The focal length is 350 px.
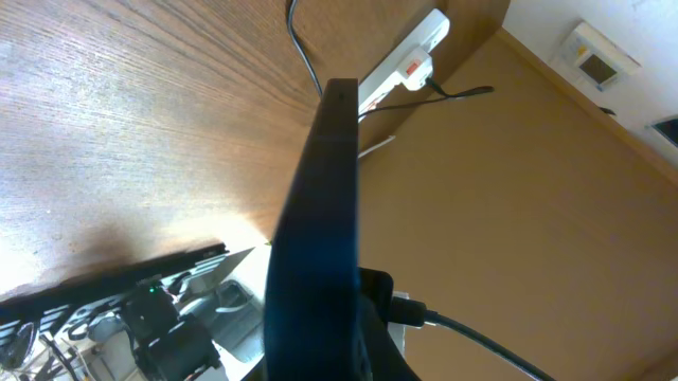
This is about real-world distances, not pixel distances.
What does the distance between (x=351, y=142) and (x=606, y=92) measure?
32.84 inches

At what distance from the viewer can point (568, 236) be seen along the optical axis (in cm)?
78.3

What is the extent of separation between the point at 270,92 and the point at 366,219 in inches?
24.00

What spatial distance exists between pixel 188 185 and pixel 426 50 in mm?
388

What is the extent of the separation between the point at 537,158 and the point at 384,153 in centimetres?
37.0

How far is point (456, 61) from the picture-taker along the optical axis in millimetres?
811

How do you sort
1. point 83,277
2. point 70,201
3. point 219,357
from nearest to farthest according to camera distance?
point 70,201 → point 83,277 → point 219,357

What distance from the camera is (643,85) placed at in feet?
1.93

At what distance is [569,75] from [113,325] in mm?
953

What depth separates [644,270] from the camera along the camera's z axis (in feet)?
2.43

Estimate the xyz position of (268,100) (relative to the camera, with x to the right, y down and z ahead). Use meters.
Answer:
(-0.078, -0.100, 0.378)

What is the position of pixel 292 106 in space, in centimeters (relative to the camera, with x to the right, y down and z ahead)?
(-5.8, -10.5, 42.6)

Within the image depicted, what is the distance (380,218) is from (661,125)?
1.985 feet

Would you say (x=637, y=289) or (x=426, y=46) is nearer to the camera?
(x=426, y=46)

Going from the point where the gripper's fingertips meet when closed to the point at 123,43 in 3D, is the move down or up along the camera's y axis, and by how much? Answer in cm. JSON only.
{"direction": "up", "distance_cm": 12.6}

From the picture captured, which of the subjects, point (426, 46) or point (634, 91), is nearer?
point (426, 46)

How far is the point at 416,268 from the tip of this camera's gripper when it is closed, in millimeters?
826

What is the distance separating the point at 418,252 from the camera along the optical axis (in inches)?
34.67

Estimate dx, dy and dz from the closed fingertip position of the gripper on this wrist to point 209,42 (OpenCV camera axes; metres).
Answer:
(-0.099, -0.147, 0.165)

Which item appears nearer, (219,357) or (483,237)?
(219,357)

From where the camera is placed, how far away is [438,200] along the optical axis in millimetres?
873

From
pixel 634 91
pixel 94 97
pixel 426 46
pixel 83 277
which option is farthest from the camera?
pixel 634 91

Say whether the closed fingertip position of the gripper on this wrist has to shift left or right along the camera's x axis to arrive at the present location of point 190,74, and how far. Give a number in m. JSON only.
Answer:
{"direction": "left", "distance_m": 0.118}

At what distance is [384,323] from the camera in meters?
0.20

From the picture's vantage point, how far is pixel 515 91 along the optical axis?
0.84 m

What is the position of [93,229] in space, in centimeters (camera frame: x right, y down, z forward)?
(-24.7, 3.8, 34.1)

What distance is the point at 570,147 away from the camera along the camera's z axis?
0.79 m
